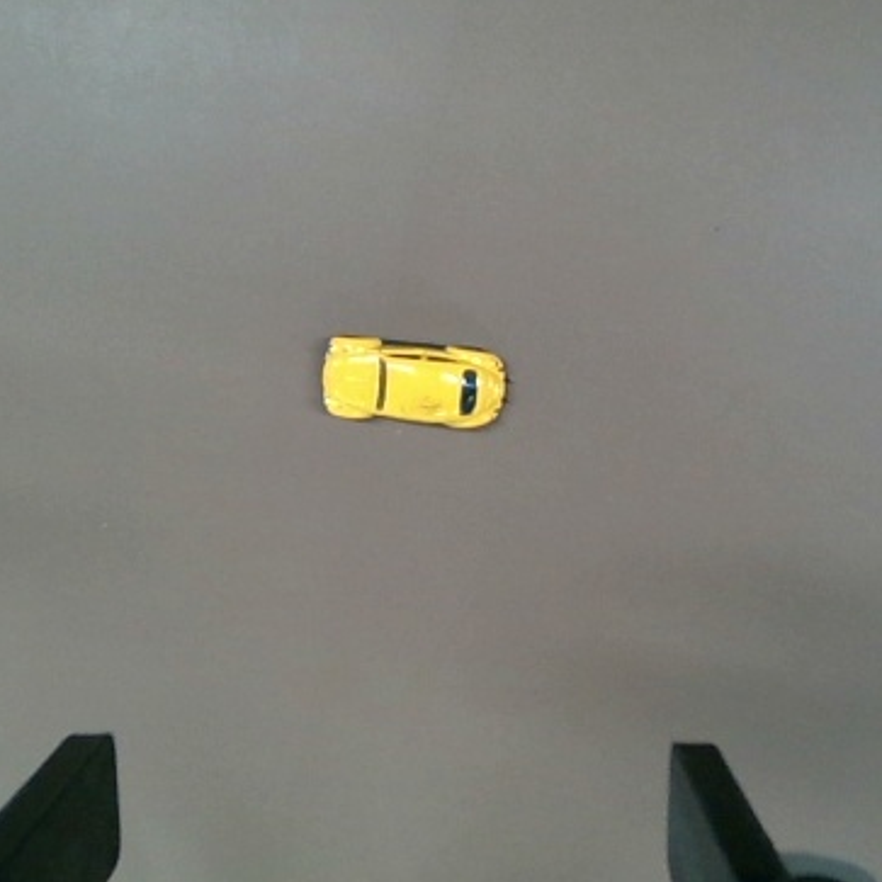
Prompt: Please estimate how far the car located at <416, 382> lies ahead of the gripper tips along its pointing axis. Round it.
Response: Approximately 38 cm

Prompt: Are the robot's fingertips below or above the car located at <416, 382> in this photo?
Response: Below

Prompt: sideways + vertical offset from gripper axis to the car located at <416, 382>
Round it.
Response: 1 cm to the left, 4 cm up

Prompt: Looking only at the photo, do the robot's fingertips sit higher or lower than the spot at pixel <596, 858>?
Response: Higher

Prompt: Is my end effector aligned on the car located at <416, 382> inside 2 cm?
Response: Nope

